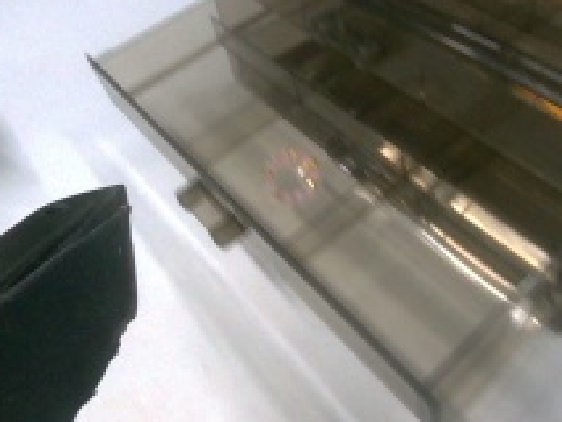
(1) Point (9, 275) closer than 1.3 inches to the lens? (Y/N)
Solution: N
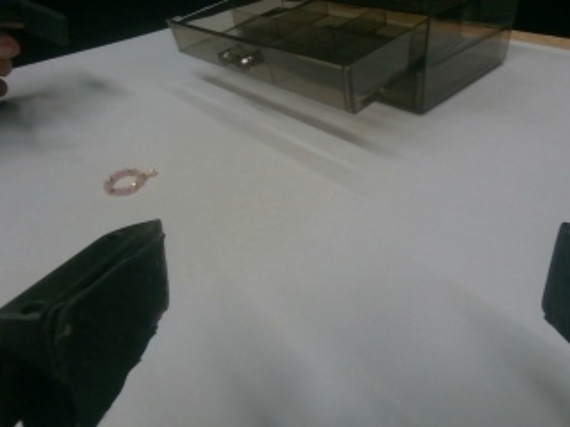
(2) Point (120, 248) closer than 7 inches to the lens? (Y/N)
Solution: Y
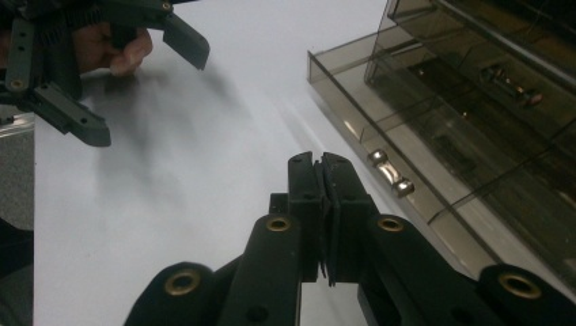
(3) Point (60, 280) closer than 10 inches to the lens? (Y/N)
Solution: Y
